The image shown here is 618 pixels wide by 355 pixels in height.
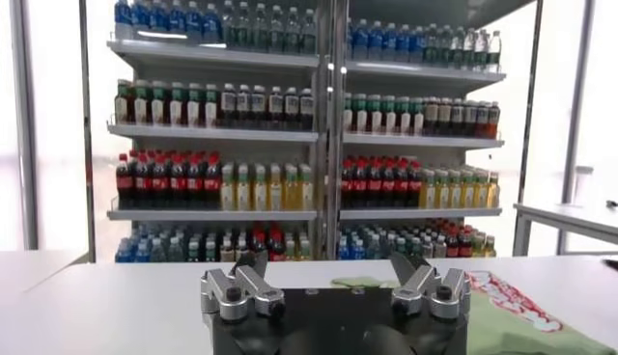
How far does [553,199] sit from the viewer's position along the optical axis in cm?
236.4

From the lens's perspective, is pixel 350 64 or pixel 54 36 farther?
pixel 54 36

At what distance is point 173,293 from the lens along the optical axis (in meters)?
0.51

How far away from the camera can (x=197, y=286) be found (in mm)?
536

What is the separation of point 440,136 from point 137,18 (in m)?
1.49

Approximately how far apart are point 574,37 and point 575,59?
0.508 feet

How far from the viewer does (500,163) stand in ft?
7.14

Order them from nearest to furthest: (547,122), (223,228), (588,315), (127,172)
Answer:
1. (588,315)
2. (127,172)
3. (223,228)
4. (547,122)

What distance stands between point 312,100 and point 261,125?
26.4 centimetres

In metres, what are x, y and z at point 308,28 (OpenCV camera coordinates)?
(-0.016, -0.707, 1.466)

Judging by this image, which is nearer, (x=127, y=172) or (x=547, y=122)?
(x=127, y=172)

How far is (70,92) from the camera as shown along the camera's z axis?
1831mm

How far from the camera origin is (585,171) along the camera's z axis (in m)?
1.42

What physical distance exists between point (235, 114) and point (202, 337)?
3.745 ft

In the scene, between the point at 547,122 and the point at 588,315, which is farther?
the point at 547,122

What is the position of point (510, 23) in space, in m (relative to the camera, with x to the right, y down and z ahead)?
(1.301, -1.031, 2.058)

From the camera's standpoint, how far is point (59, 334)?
39.4 centimetres

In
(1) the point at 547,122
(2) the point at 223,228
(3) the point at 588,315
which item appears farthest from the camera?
(1) the point at 547,122

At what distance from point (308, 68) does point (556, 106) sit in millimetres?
1965

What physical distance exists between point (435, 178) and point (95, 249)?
1.54m

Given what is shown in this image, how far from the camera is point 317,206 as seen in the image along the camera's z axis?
1475 millimetres

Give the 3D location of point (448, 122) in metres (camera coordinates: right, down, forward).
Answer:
(0.694, -0.294, 1.607)

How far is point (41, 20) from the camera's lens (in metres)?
1.75
